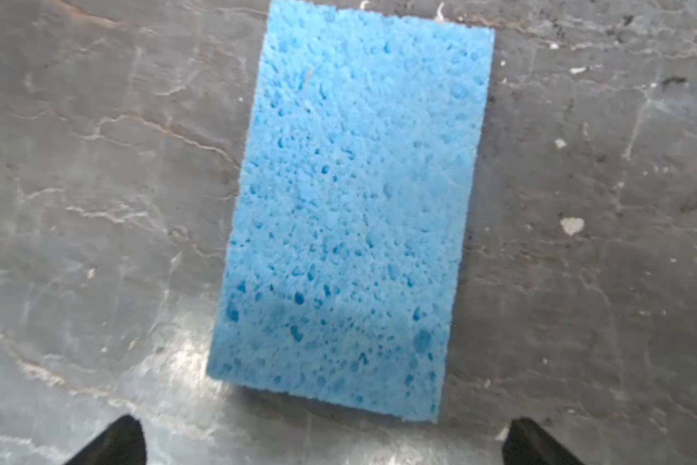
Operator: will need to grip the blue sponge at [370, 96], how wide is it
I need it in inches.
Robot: About 2.8 in.
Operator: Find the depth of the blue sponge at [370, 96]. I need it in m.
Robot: About 0.121 m.
